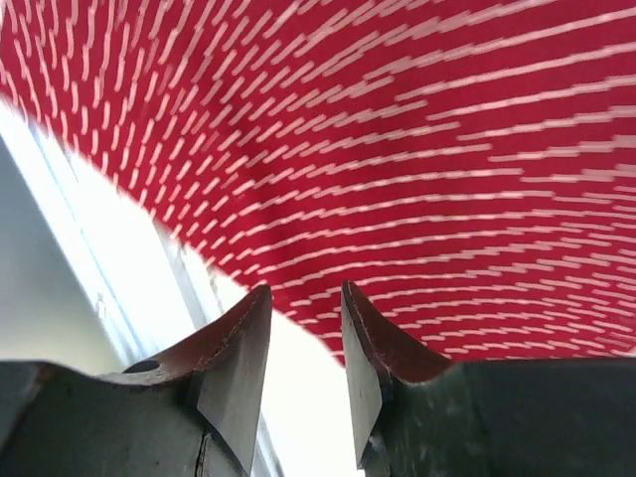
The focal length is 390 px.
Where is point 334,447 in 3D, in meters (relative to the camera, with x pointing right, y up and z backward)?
(0.012, -0.179, -0.338)

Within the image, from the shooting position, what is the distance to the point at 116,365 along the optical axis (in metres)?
0.36

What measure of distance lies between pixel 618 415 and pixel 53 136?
0.31 metres

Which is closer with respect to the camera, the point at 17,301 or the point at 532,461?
the point at 532,461

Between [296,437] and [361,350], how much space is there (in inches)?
11.78

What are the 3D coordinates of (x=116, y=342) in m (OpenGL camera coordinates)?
(-0.179, -0.089, -0.344)

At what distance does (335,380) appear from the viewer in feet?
0.97

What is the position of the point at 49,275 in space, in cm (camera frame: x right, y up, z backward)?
(-22.5, -2.8, -32.2)

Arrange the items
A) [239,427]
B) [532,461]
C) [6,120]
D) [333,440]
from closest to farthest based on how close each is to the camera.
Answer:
[532,461] < [239,427] < [6,120] < [333,440]

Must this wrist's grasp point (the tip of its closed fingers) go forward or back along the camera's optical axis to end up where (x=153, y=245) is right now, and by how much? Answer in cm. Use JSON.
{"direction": "forward", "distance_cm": 13.0}

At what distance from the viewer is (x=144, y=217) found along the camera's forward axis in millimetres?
269

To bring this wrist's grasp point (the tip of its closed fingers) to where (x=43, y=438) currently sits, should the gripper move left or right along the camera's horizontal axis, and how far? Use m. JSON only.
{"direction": "left", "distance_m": 0.018}

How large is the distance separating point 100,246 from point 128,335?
0.285 feet

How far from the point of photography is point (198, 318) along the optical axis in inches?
11.94

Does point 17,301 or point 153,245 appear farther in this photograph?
point 17,301

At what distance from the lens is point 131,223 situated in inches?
10.79

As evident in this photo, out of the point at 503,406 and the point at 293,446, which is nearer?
the point at 503,406

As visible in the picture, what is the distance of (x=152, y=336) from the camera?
327mm

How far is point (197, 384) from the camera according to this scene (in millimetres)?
62

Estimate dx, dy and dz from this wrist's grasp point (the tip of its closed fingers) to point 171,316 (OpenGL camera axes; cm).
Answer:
(-11.2, -4.0, -16.1)

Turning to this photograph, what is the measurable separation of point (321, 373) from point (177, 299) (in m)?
0.12

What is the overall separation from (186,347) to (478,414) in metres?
0.07

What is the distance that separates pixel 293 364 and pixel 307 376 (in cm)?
1.5

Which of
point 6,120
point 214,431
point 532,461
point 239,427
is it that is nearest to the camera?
point 532,461

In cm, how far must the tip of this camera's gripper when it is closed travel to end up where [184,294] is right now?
17.6

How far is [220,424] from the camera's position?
7.2 centimetres

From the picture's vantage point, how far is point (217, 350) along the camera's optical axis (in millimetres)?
85
